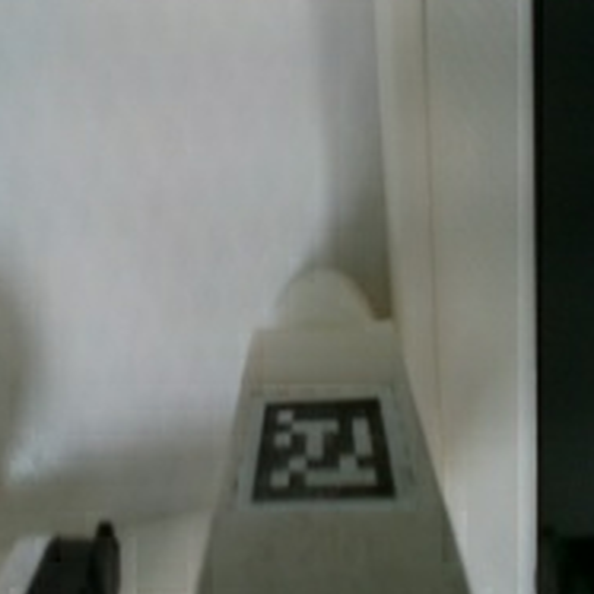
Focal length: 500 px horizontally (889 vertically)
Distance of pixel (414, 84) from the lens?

Approximately 0.100m.

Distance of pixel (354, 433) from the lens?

Approximately 0.081m.

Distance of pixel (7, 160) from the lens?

Approximately 0.131m.

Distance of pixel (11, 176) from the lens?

Approximately 0.132m.

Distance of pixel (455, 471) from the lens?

Approximately 0.113m.

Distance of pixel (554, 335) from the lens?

Approximately 0.135m.

